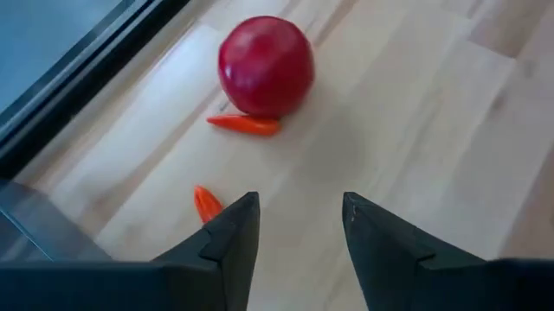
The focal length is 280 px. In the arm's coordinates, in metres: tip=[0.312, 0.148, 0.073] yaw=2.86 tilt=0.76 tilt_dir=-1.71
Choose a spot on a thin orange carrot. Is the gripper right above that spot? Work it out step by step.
Thin orange carrot: at (244, 125)
Spot straight below the gripper: (311, 234)
Offset right in the image ≈ -0.046 m
Offset up in the image ≈ 0.078 m
Image right, in the arm's axes = (cos(yaw), sin(yaw)) = (cos(2.86), sin(2.86)) = (-0.961, 0.278)
Image up, in the arm's axes = (-sin(yaw), cos(yaw)) = (-0.278, -0.961)
Move = offset right · image right + offset up · image up = -0.046 · (-0.961, 0.278) + 0.078 · (-0.278, -0.961) = (0.023, -0.088) m
Goal = tip + move = (0.312, 0.148) + (0.023, -0.088) = (0.335, 0.060) m
Distance to move = √(0.023² + (-0.088)²) = 0.091 m
Lined up (within 0.02 m)? 0.091 ≥ 0.02, so no
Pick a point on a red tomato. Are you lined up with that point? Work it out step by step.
Red tomato: at (266, 64)
Spot straight below the gripper: (311, 234)
Offset right in the image ≈ -0.022 m
Offset up in the image ≈ 0.094 m
Image right, in the arm's axes = (cos(yaw), sin(yaw)) = (cos(2.86), sin(2.86)) = (-0.961, 0.278)
Image up, in the arm's axes = (-sin(yaw), cos(yaw)) = (-0.278, -0.961)
Move = offset right · image right + offset up · image up = -0.022 · (-0.961, 0.278) + 0.094 · (-0.278, -0.961) = (-0.005, -0.096) m
Goal = tip + move = (0.312, 0.148) + (-0.005, -0.096) = (0.307, 0.052) m
Distance to move = √((-0.005)² + (-0.096)²) = 0.096 m
Lined up (within 0.02 m)? 0.096 ≥ 0.02, so no
